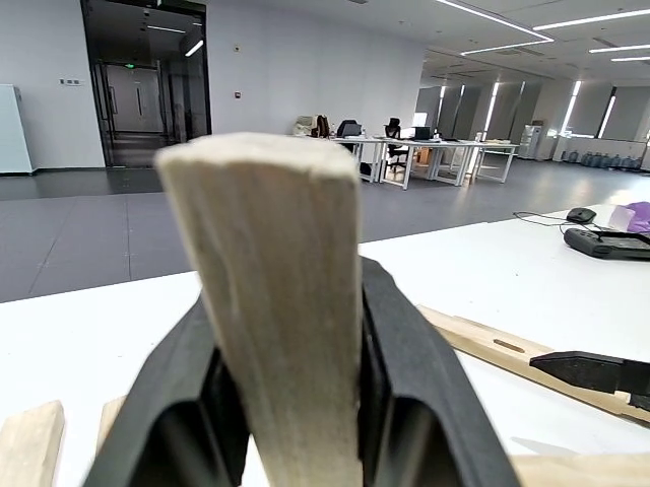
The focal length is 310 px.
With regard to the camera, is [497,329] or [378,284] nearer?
[378,284]

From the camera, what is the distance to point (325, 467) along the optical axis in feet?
0.239

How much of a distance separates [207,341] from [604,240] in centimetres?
88.6

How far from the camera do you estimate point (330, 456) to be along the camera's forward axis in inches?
2.79

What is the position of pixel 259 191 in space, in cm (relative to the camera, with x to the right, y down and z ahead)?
(-1.0, -1.1, 4.9)

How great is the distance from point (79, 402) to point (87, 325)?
0.111m

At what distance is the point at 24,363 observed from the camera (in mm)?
272

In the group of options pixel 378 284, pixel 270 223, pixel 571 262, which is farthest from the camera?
pixel 571 262

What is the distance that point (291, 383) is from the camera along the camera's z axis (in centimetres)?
6.2

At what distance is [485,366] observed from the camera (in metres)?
0.317

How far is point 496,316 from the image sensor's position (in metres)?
0.412

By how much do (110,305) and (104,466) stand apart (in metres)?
0.383

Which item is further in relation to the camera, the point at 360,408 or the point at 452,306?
the point at 452,306

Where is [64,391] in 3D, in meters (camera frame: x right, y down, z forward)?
(-0.212, 0.110, 0.251)

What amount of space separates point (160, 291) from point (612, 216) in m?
1.067

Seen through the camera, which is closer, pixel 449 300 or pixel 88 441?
pixel 88 441

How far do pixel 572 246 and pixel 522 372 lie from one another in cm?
56.1

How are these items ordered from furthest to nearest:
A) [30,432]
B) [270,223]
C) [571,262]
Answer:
[571,262] > [30,432] > [270,223]

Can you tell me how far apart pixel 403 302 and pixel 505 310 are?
432 millimetres

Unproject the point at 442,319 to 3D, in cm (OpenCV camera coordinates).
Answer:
(14.4, 7.4, 36.9)

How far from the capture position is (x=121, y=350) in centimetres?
30.0

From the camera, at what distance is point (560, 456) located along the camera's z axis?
23.0 centimetres

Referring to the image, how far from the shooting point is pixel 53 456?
0.199m
